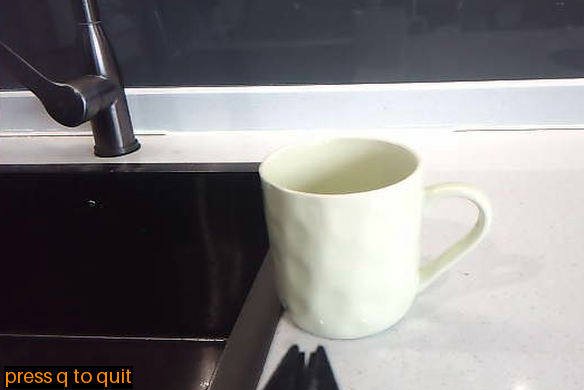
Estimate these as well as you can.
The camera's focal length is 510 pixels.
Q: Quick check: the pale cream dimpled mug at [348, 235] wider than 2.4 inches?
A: yes
